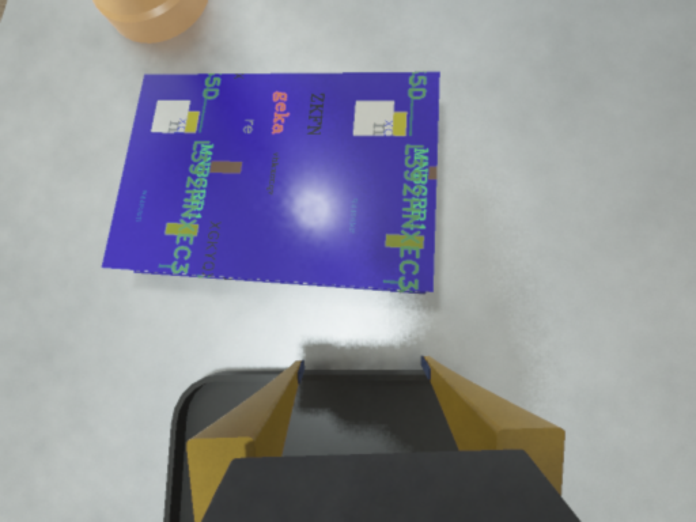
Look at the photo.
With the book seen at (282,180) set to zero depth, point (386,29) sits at 3.9 cm.
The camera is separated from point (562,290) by 16.9 cm.
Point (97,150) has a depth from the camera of 21.8 cm.
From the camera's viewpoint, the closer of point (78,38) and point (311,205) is point (311,205).
